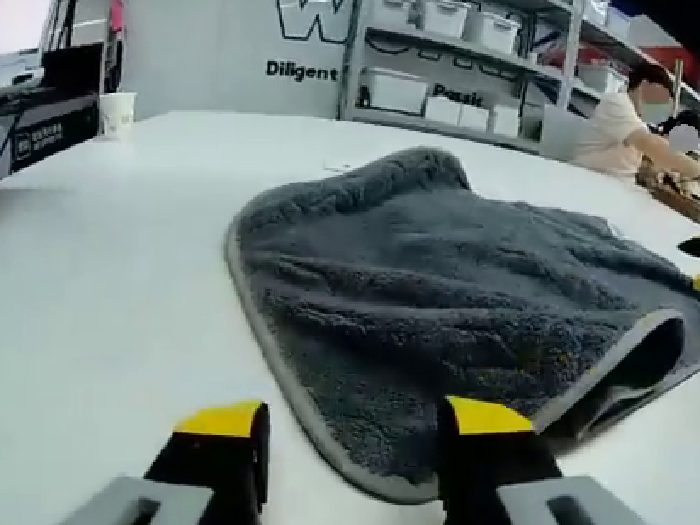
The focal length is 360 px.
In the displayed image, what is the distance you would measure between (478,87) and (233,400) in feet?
10.050

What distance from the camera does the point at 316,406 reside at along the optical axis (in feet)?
0.430

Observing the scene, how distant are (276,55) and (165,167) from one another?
236.3 cm

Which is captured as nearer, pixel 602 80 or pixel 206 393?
pixel 206 393

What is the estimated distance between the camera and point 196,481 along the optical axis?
6.5 centimetres

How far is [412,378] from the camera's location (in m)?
0.145

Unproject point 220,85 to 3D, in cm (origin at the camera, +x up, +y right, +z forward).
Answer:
(127.6, -95.1, 227.3)

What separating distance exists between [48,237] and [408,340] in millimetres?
271

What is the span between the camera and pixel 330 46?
2.305 meters

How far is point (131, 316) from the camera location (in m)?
0.159

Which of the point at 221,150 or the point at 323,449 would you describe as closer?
the point at 323,449

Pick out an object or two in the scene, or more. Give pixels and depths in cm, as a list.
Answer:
- white round table (55, 296): 15.5 cm

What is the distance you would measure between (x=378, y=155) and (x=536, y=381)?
511 mm

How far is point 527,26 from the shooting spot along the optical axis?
232.6cm

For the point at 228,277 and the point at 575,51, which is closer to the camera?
the point at 228,277

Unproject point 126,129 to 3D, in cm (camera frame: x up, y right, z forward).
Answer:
(23.4, -40.5, 52.7)

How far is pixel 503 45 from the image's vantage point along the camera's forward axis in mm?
1866

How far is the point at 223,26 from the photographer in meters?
2.057
